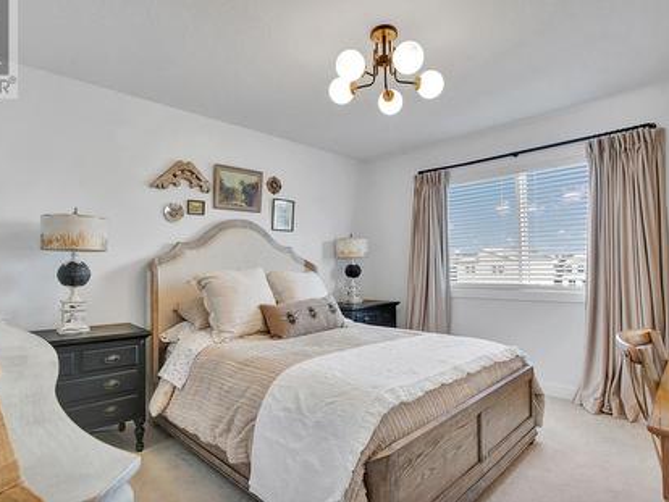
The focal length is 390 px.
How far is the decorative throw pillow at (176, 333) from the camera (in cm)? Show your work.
Edge pixels: (161, 341), (192, 323)
True span ≈ 25.8 cm
Span in the image = √((192 − 161)² + (341 − 323)²) = 36 px
Distance = focal length × true span ÷ span in the image = 390 × 25.8 ÷ 36 = 279.5 cm
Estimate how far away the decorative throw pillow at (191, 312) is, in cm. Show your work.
Edge pixels: (187, 294), (198, 328)
True span ≈ 27.3 cm
Span in the image = √((198 − 187)² + (328 − 294)²) = 36 px
Distance = focal length × true span ÷ span in the image = 390 × 27.3 ÷ 36 = 295.8 cm
